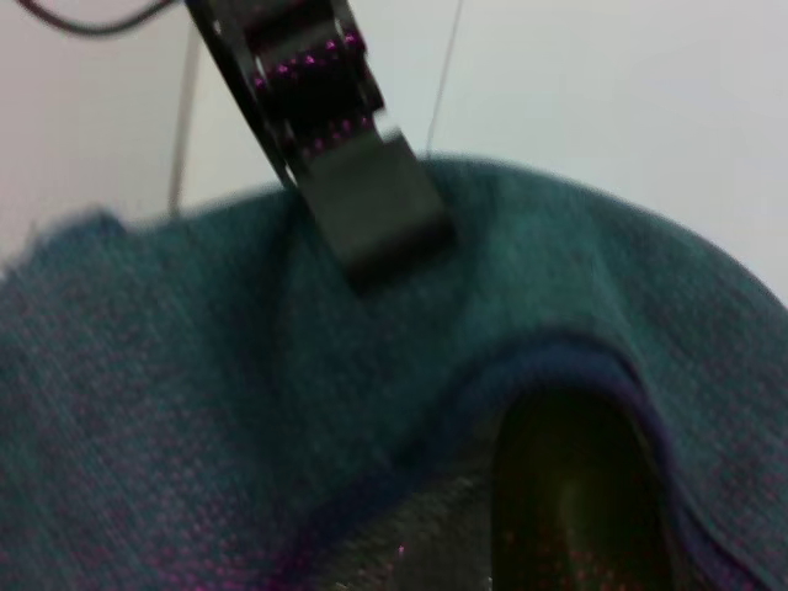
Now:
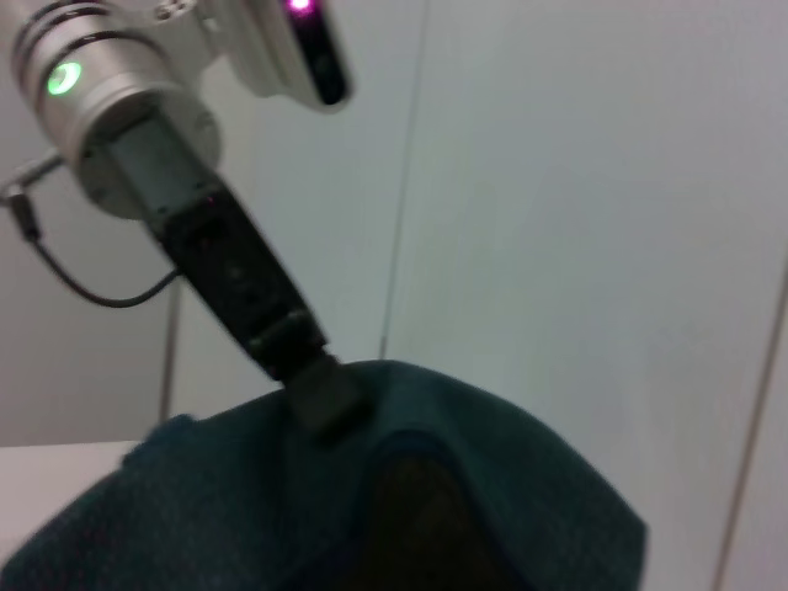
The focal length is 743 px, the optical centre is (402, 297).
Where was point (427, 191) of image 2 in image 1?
[481, 29]
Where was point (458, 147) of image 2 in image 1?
out of view
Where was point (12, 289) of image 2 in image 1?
out of view
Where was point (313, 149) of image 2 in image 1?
out of view
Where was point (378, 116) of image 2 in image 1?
out of view
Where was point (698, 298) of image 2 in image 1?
out of view
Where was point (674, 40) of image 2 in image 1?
out of view
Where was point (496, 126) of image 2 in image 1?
out of view
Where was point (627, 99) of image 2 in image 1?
out of view
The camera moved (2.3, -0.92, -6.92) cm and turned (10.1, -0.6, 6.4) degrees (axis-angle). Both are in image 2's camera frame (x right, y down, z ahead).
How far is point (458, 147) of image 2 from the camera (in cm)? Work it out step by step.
Match in image 1: out of view, so can't triangulate
Estimated depth ≈ 57.6 cm
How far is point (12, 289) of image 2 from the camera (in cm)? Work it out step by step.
Match in image 1: out of view, so can't triangulate
Estimated depth ≈ 119.7 cm
